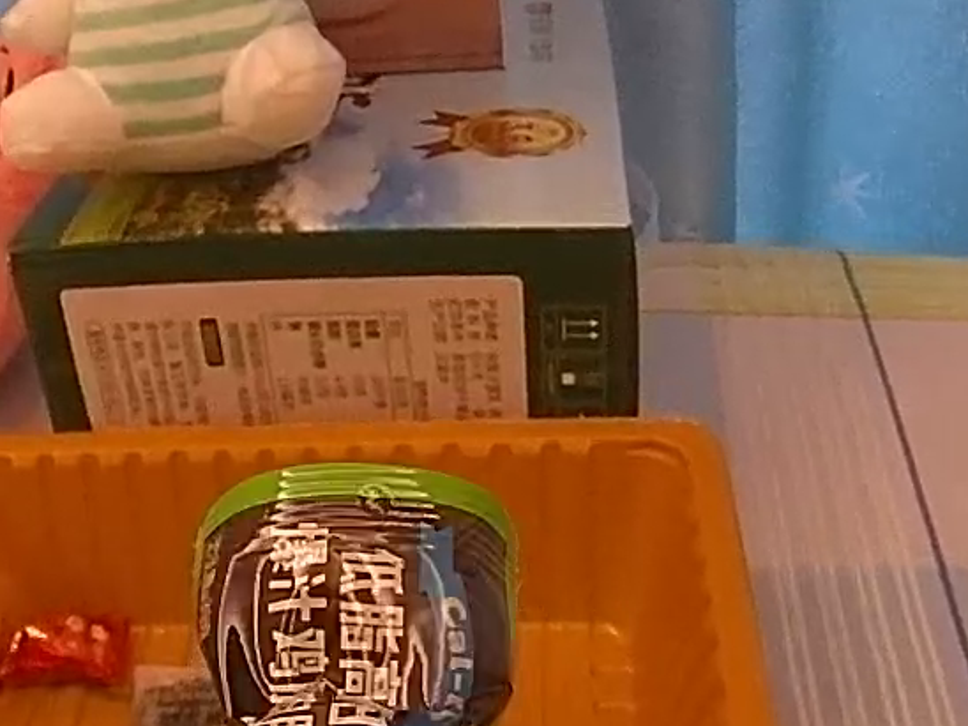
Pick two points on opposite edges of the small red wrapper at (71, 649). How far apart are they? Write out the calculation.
True span: about 4.3 cm
Edges: (2, 651), (129, 649)
Apparent span = sqrt((129 - 2)^2 + (651 - 649)^2) = 127 px
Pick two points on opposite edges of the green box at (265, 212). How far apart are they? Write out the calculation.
True span: about 19.8 cm
Edges: (29, 223), (627, 197)
Apparent span = sqrt((627 - 29)^2 + (223 - 197)^2) = 599 px
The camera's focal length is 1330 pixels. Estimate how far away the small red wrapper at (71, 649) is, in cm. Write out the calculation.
Distance from the camera = focal length * true span / apparent span = 1330 * 4.3 / 127 = 45.0 cm
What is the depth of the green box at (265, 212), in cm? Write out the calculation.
Distance from the camera = focal length * true span / apparent span = 1330 * 19.8 / 599 = 44.0 cm
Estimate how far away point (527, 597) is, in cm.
43.8
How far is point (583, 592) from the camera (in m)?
0.432
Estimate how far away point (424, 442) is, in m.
0.420
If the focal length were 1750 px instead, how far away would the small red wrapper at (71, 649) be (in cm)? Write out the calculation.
Distance from the camera = focal length * true span / apparent span = 1750 * 4.3 / 127 = 59.3 cm
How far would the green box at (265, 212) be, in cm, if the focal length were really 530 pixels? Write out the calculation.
Distance from the camera = focal length * true span / apparent span = 530 * 19.8 / 599 = 17.5 cm
